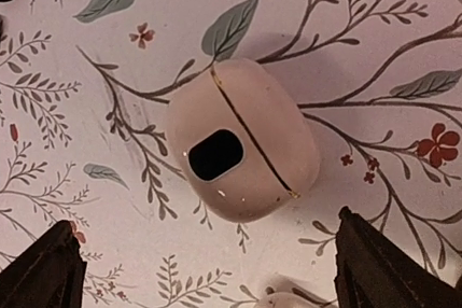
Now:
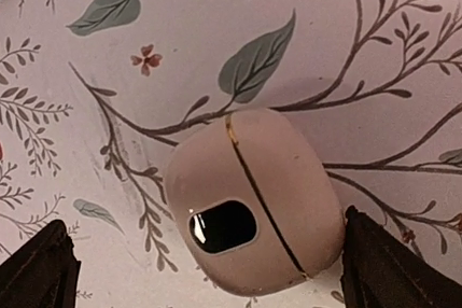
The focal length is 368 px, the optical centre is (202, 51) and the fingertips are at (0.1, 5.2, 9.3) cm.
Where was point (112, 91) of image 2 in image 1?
[114, 64]
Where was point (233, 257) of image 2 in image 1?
[225, 181]
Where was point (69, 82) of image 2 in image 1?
[77, 62]
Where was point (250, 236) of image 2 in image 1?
[238, 158]
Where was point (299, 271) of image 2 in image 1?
[285, 188]
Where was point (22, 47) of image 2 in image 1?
[34, 39]
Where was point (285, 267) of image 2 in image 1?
[272, 185]
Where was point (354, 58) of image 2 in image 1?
[309, 17]
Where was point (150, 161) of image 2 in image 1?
[148, 119]
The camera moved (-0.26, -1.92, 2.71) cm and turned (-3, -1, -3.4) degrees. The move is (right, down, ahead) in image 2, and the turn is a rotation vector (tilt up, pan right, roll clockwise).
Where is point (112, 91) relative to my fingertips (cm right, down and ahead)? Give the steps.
Same point in image 1: (114, 64)
Lens distortion: small
Corrected for the turn = (114, 64) rotated by (3, 1, 3.4) degrees = (121, 40)
Parallax in y = 40 − 91 = -51 px
Pixels from centre = 40 − 51 = -11 px
Depth = (focal length × move down − pixels from centre × move ahead) ÷ parallax = (368 × (-1.92) − (-11) × 2.71) ÷ (-51) = (-706.56 − (-29.81)) ÷ (-51) = -676.75 ÷ (-51) = 13.3 cm
Right of the camera = (x − centre x) × depth ÷ focal length = (112 − 202) × 13.3 ÷ 368 = -3.3 cm
Down from the camera = (y − centre y) × depth ÷ focal length = (91 − 51) × 13.3 ÷ 368 = 1.4 cm
Offset = (right, down, depth) − fingertips = (-3.3, 1.4, 13.3) − (0.1, 5.2, 9.3) = (-3.4, -3.8, 4.0) cm
Between the fingers? no
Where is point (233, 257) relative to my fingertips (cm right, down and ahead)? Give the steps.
Same point in image 1: (225, 181)
Lens distortion: too large to triangulate
Depth ≈ 8.4 cm
Right of the camera ≈ 0.8 cm
Down from the camera ≈ 5.3 cm
Offset = (right, down, depth) − fingertips = (0.8, 5.3, 8.4) − (0.1, 5.2, 9.3) = (0.7, 0.1, -0.9) cm
Between the fingers? yes
